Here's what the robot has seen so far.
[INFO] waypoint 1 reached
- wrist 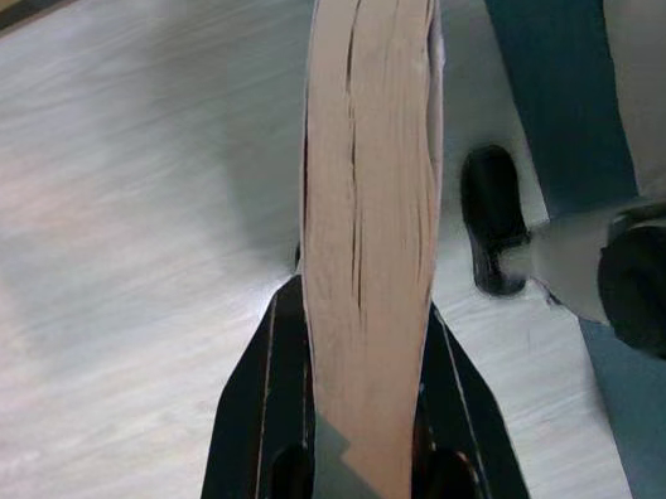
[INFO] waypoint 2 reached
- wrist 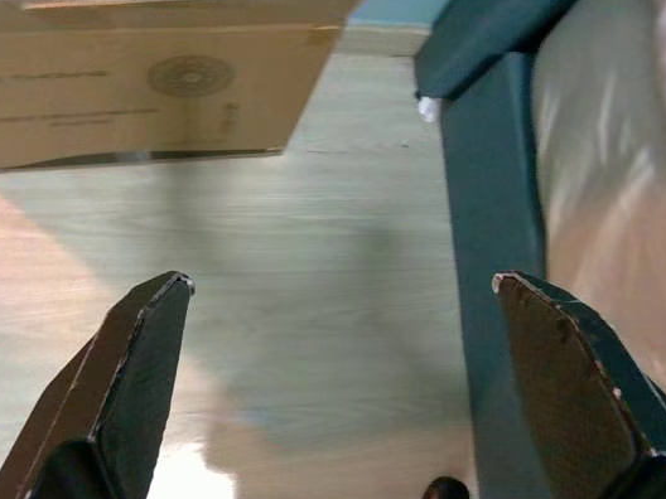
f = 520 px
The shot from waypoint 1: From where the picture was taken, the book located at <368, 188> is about 7.1 centimetres away.
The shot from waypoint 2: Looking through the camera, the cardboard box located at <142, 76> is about 45.6 centimetres away.
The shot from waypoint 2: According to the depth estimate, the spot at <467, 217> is 82.0 centimetres from the camera.
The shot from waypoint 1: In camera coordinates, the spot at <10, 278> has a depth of 59.5 centimetres.
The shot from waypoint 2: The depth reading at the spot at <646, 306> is 48.5 centimetres.
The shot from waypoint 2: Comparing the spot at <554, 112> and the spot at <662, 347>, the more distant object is the spot at <554, 112>.
